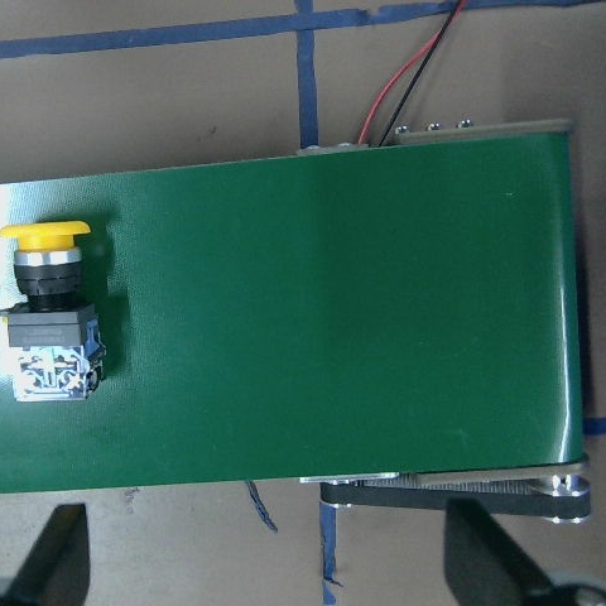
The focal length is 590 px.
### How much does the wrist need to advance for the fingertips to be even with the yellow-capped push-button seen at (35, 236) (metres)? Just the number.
0.107

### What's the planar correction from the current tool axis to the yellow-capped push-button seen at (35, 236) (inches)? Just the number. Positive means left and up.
[3.7, 3.0]

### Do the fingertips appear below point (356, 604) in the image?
no

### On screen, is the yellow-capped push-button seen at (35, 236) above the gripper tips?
yes

